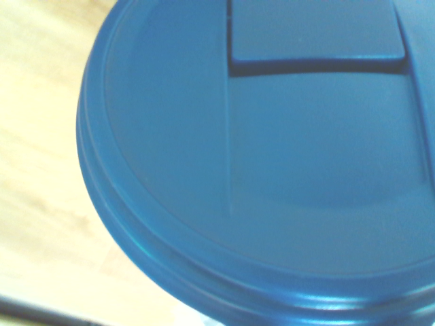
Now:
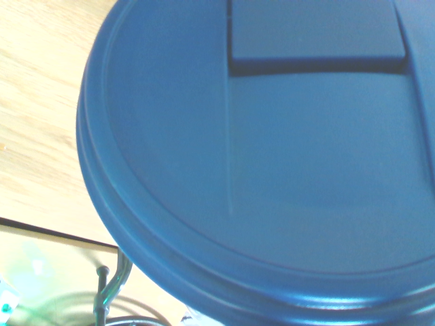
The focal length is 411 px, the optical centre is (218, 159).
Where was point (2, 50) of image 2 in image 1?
out of view
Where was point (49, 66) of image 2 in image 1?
[30, 139]
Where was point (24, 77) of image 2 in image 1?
[5, 149]
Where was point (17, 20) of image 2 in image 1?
[5, 97]
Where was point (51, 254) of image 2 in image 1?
out of view
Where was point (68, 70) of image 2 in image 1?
[47, 144]
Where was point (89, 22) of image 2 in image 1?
[70, 100]
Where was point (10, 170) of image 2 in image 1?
out of view
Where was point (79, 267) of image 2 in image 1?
out of view
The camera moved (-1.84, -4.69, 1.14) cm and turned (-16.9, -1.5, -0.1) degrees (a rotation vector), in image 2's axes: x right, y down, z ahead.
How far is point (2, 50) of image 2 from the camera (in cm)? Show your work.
Match in image 1: out of view, so can't triangulate
Depth by eye ≈ 31.4 cm
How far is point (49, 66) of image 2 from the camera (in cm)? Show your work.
Match in image 1: (30, 139)
Lens distortion: small
Corrected for the turn = (30, 139) rotated by (16.9, 1.5, 0.1) degrees = (32, 13)
Shift in y = 13 − 66 = -53 px
Pixels from centre = 13 − 159 = -146 px
Depth = (focal length × move down − pixels from centre × move ahead) ÷ shift = (411 × (-4.69) − (-146) × 1.14) ÷ (-53) = (-1927.59 − (-166.44)) ÷ (-53) = -1761.15 ÷ (-53) = 33.2 cm
